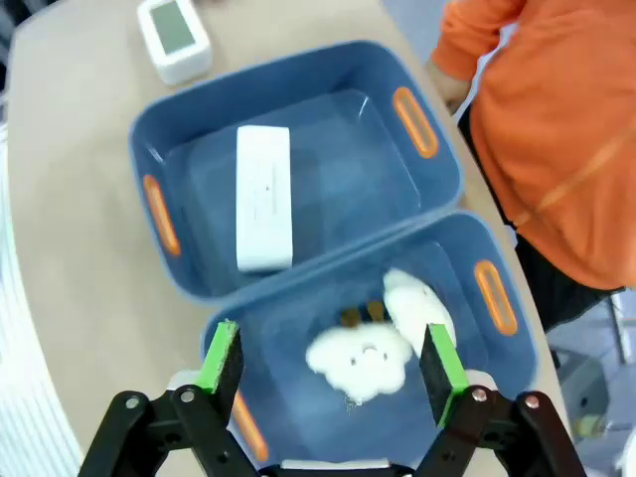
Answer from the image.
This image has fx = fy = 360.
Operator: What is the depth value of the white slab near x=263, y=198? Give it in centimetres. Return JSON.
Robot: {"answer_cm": 30.2}
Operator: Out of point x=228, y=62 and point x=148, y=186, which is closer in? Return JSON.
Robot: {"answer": "point x=148, y=186"}
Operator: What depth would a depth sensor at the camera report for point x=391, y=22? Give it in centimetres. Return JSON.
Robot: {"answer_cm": 45.6}
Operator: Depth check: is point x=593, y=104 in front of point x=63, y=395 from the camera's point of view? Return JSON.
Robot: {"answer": true}
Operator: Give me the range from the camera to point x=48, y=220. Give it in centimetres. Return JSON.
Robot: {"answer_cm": 35.7}
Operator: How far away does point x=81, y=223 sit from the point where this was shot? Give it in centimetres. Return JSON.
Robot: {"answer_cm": 36.2}
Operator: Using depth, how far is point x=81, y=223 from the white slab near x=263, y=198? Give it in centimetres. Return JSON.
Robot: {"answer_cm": 24.1}
